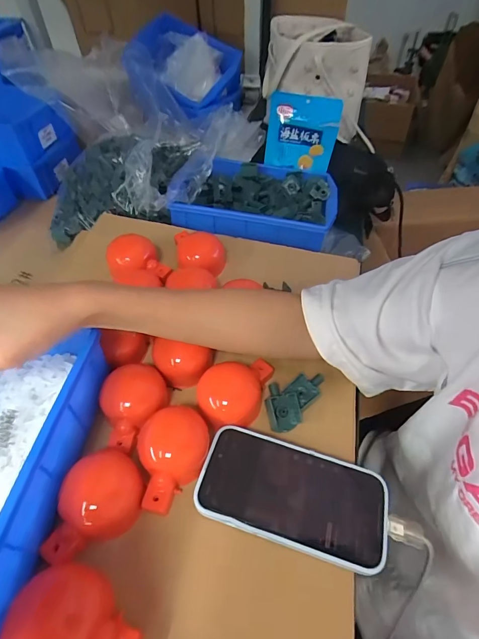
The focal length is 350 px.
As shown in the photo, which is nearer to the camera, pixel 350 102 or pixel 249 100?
pixel 350 102

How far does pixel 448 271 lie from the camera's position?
258mm

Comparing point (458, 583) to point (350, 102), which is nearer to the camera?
point (458, 583)

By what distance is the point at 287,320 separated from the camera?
1.048 ft

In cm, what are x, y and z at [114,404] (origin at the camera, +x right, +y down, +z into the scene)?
(-11.3, 7.7, 31.9)

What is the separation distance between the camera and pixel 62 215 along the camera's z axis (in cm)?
58.5

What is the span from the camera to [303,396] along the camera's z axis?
1.127 ft

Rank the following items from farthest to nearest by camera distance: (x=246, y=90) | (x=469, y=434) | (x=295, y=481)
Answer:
(x=246, y=90) > (x=295, y=481) > (x=469, y=434)

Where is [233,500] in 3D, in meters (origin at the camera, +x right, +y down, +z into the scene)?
(-0.005, 0.144, 0.282)

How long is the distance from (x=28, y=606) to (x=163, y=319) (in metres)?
0.209

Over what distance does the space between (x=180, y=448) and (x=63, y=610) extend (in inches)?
4.81

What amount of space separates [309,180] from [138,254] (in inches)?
11.99

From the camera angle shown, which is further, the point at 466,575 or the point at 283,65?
the point at 283,65

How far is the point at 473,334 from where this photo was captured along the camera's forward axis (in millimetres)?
245

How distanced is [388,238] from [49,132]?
0.730 metres

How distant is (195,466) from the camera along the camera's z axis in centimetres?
29.3

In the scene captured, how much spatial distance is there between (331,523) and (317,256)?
0.322m

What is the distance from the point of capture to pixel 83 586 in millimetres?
238

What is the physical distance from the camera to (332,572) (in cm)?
26.0

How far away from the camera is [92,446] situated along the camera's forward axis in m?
0.321

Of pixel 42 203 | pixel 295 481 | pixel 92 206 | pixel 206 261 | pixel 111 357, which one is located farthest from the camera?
pixel 42 203

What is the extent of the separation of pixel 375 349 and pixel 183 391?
188 mm

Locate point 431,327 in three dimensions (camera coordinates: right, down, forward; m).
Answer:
(0.141, 0.006, 0.259)
